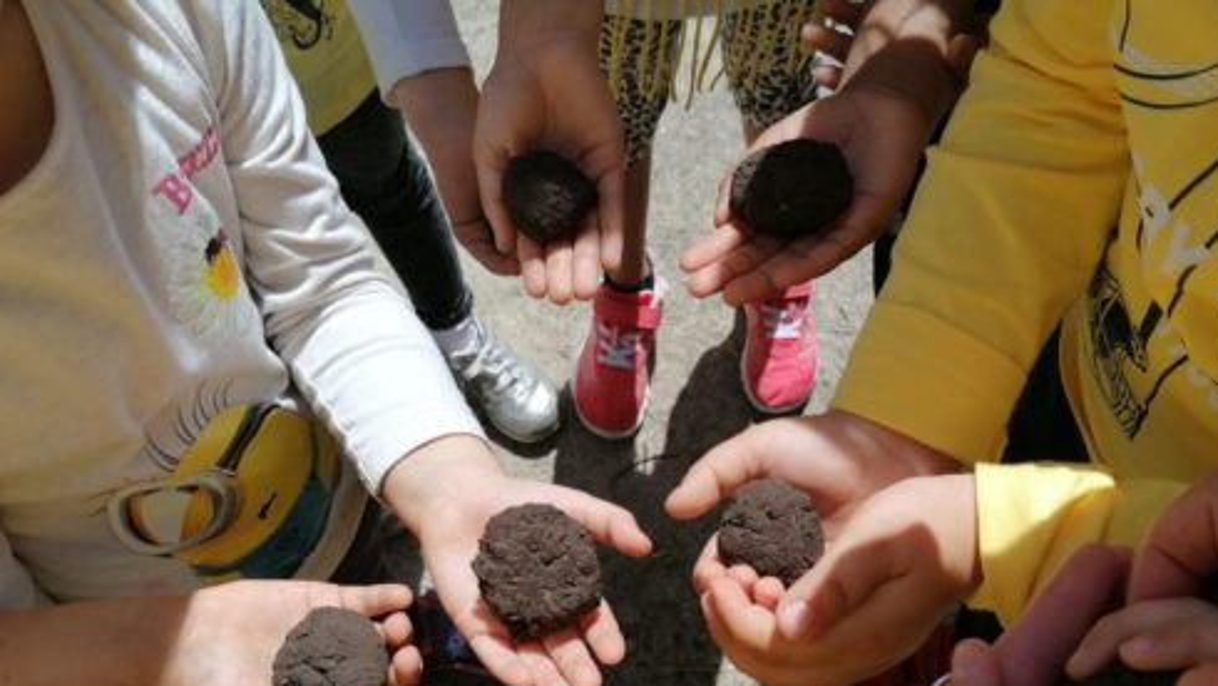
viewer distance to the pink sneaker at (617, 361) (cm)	126.7
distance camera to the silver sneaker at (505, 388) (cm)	127.5
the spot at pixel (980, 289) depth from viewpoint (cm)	87.0
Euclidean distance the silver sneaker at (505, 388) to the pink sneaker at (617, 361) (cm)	10.1
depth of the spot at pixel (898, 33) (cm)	103.1
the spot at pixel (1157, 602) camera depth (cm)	72.5
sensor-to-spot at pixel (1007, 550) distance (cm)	82.2
